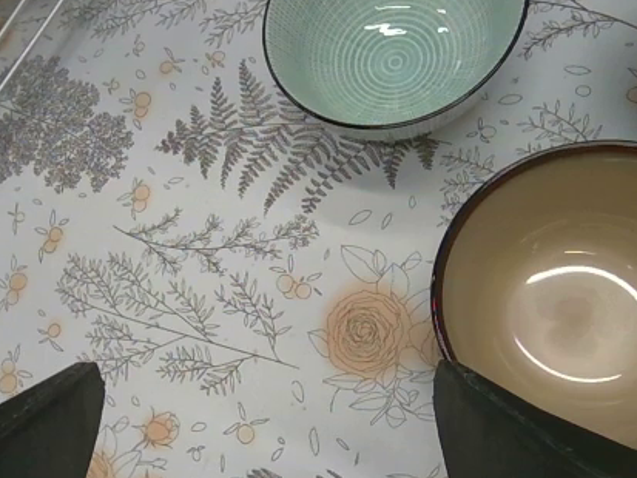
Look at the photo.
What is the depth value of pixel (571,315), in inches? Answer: 10.1 inches
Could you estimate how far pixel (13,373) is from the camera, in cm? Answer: 33.1 centimeters
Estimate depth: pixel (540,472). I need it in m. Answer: 0.090 meters
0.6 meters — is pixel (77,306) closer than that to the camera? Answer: Yes
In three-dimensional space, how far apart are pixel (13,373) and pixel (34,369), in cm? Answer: 1.5 centimeters
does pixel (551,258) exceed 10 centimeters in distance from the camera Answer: Yes
